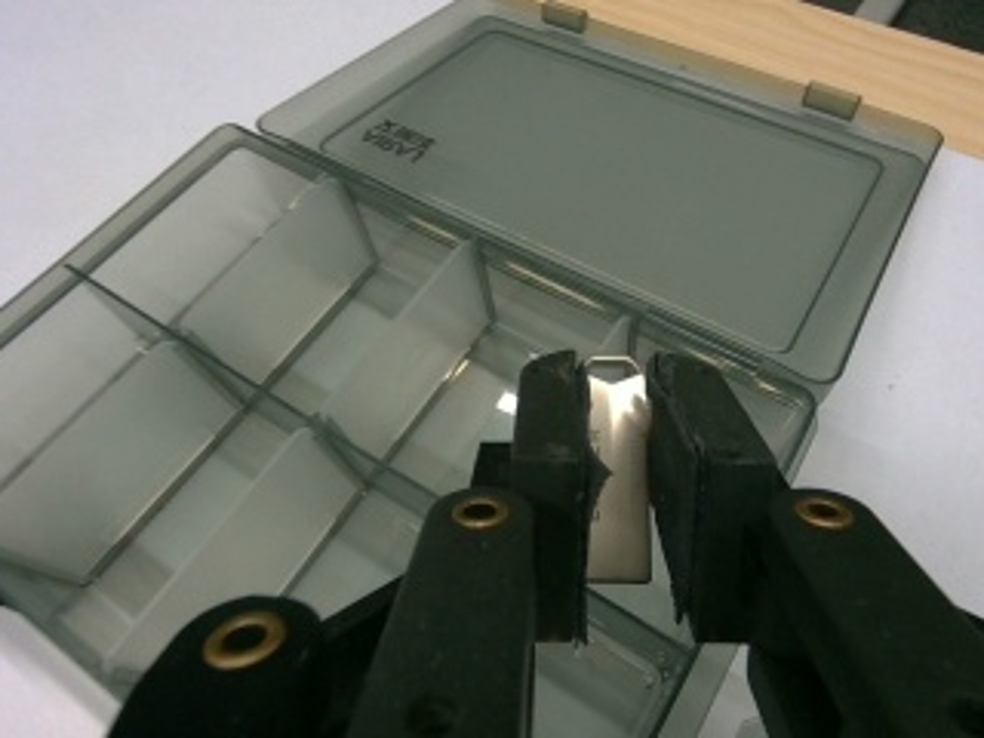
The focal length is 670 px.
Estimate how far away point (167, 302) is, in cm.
20.2
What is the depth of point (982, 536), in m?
0.18
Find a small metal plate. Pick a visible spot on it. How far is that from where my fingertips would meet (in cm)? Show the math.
Where the fingertips would meet: at (611, 407), depth: about 11.2 cm
Small metal plate: at (616, 462), depth: about 9.2 cm
Forward = object depth - fingertip depth = 9.2 - 11.2 = -2.0 cm
Right of the fingertips: about -0.1 cm
Down from the fingertips: about 0.6 cm
Total distance = sqrt(forward^2 + right^2 + down^2) = sqrt((-2.0)^2 + (-0.1)^2 + 0.6^2) = 2.1 cm
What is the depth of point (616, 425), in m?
0.09
